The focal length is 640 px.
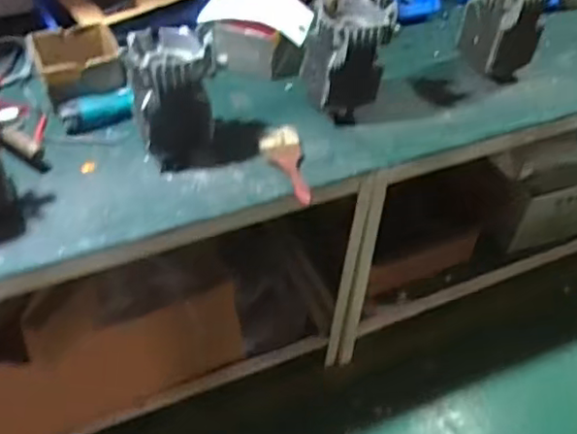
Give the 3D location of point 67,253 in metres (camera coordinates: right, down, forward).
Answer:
(-0.355, 0.059, 1.027)

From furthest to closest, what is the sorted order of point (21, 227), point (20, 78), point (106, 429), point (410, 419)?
point (410, 419) > point (106, 429) > point (20, 78) > point (21, 227)

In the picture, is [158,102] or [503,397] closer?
[158,102]

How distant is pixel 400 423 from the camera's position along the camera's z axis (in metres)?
1.647

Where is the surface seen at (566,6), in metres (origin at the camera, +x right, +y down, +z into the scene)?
(0.729, -0.551, 1.683)

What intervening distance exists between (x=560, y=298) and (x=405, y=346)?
1.722 ft

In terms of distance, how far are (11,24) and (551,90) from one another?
122.1 cm

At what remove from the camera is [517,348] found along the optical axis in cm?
179.6

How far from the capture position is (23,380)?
133.5cm

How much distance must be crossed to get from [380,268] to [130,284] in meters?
0.763

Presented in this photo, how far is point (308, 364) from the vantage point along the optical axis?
1694 millimetres

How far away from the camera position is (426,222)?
196.0cm

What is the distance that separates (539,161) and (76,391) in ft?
4.460

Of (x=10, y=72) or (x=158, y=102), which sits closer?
(x=158, y=102)

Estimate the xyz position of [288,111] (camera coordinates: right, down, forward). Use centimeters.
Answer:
(0.0, -21.7, 131.7)

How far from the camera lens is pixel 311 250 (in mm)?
1707

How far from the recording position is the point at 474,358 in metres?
1.756

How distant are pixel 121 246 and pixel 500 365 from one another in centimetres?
118.0

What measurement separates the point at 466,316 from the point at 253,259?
0.609 m

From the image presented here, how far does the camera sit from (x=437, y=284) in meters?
1.928

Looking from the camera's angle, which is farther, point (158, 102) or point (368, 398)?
point (368, 398)

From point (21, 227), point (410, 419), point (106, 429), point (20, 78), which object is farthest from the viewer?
point (410, 419)

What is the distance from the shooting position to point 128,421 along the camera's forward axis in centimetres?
152.7
